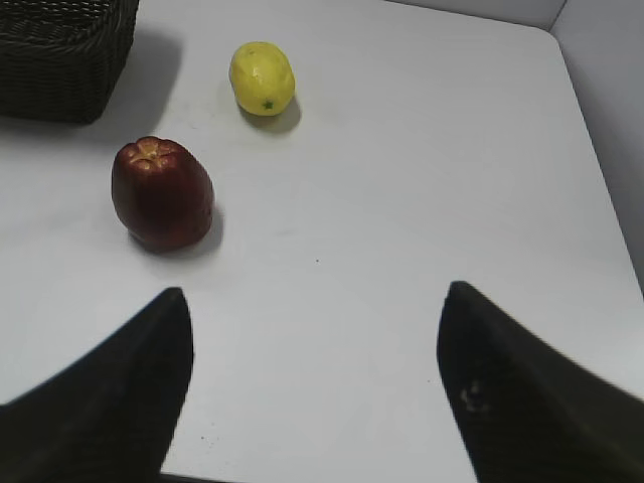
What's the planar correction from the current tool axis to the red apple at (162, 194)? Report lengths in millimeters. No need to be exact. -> 105 millimetres left; 51 millimetres down.
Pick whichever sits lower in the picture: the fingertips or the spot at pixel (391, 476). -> The spot at pixel (391, 476).
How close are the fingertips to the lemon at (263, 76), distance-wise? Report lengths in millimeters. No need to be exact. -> Around 377 millimetres.
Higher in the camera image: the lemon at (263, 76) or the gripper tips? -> The lemon at (263, 76).
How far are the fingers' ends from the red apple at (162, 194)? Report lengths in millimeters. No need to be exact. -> Around 252 millimetres.
